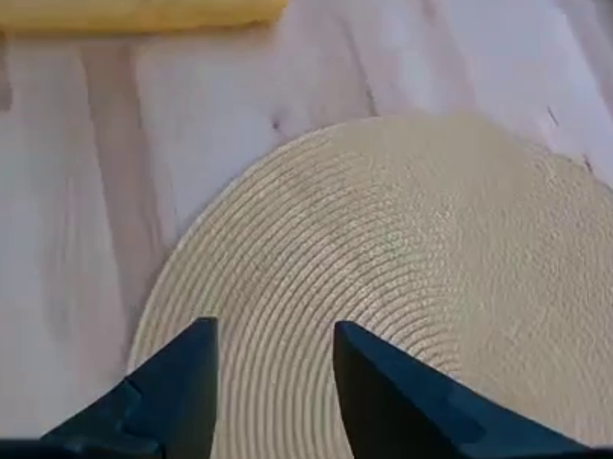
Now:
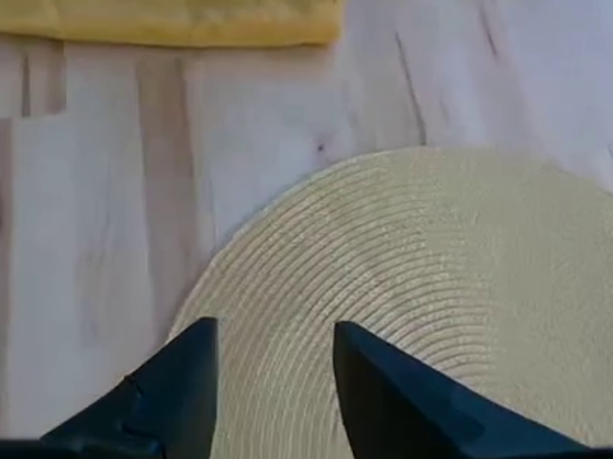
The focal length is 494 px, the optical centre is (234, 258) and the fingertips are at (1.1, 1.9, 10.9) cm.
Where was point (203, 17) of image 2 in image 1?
[149, 1]
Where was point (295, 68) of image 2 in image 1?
[243, 47]
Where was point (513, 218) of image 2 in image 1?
[466, 181]
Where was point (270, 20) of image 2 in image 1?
[216, 0]
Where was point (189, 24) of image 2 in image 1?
[135, 10]
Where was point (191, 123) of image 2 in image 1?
[143, 110]
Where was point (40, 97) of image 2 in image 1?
out of view
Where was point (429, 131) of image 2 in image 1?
[378, 101]
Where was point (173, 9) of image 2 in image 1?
out of view
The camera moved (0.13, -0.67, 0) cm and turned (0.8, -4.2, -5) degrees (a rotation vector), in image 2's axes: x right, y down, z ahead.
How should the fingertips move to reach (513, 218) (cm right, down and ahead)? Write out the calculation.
Match in image 1: (466, 181)
Lens distortion: small, but the parallax is too slight for a reliable depth
Estimated depth ≈ 30.1 cm
Right of the camera ≈ 17.2 cm
Down from the camera ≈ -2.4 cm
Offset = (right, down, depth) - fingertips = (17.2, -2.4, 30.1) - (1.1, 1.9, 10.9) = (16.1, -4.3, 19.2) cm
Between the fingers? no
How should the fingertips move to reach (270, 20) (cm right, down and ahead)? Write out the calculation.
Match in image 1: (216, 0)
Lens distortion: small
Corrected for the turn = (216, 0) rotated by (-0.8, 4.2, 5) degrees = (274, 9)
Shift in y = 9 - 20 = -11 px
Pixels from centre = 9 - 258 = -249 px
Depth = (focal length * move down - pixels from centre * move ahead) / shift = (494 * (-0.67) - (-249) * 0) / (-11) = (-330.98 - 0) / (-11) = -330.98 / (-11) = 30.1 cm
Right of the camera = (x - centre x) * depth / focal length = (270 - 234) * 30.1 / 494 = 2.2 cm
Down from the camera = (y - centre y) * depth / focal length = (20 - 258) * 30.1 / 494 = -14.5 cm
Offset = (right, down, depth) - fingertips = (2.2, -14.5, 30.1) - (1.1, 1.9, 10.9) = (1.1, -16.4, 19.2) cm
Between the fingers? no
